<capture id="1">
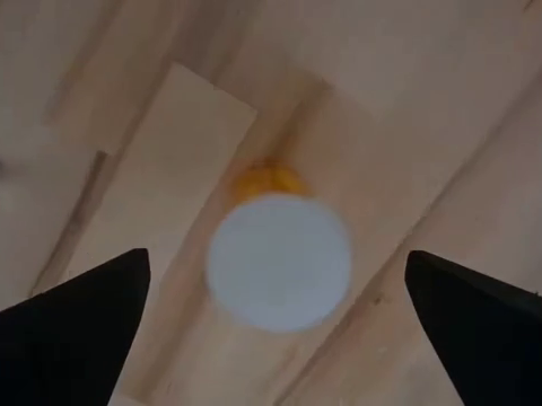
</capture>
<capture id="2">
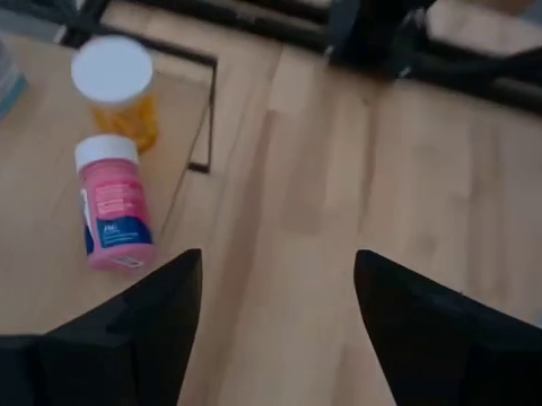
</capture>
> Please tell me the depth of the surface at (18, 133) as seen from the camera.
9.7 inches.
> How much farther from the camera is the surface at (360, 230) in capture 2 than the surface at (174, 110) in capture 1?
10.7 inches.
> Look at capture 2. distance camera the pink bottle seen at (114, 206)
8.0 inches.
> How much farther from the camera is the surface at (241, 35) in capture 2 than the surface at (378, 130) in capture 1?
13.5 inches.
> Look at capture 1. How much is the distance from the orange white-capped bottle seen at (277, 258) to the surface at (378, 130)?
3.5 inches.
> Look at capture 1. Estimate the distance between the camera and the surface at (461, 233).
7.3 inches.
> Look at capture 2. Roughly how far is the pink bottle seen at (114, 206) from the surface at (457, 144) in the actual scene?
18.1 inches.
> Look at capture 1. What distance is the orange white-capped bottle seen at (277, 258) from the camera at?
4.4 inches.
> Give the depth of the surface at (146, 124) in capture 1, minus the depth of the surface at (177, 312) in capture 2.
3.3 inches.
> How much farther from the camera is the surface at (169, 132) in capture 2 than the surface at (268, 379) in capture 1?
2.4 inches.
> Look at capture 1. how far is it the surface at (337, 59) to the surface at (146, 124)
3.5 inches.
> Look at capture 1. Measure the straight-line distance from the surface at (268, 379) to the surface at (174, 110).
6.1 inches.
